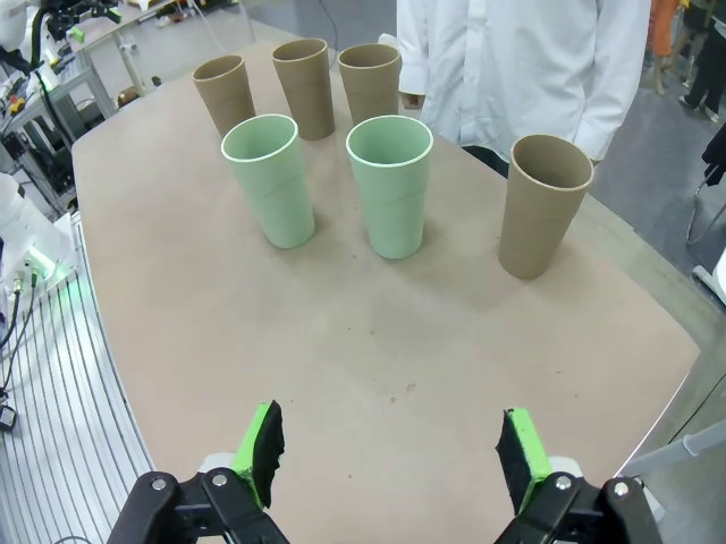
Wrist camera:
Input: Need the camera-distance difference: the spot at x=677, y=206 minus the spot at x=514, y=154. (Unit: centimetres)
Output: 130.3 cm
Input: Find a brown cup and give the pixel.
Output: x=546, y=204
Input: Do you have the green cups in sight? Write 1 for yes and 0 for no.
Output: 1
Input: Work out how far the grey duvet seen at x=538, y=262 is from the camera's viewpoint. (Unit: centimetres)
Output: Can't see any grey duvet
